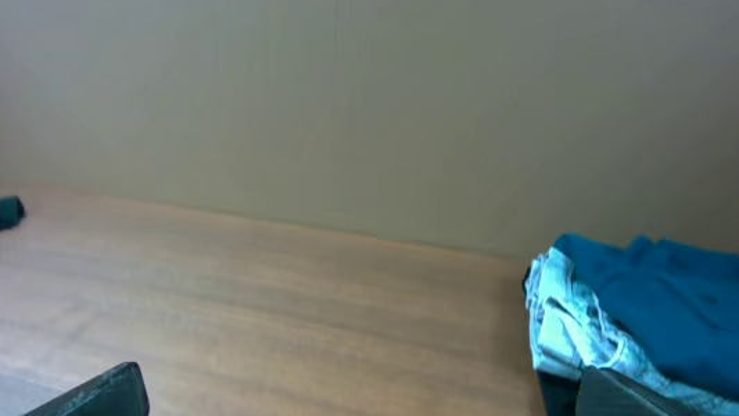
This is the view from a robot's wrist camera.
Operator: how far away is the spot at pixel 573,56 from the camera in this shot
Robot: 503 millimeters
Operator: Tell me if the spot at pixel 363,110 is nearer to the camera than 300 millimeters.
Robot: nope
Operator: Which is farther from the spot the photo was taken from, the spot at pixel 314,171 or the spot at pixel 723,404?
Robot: the spot at pixel 314,171
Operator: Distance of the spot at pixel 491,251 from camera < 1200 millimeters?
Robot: yep
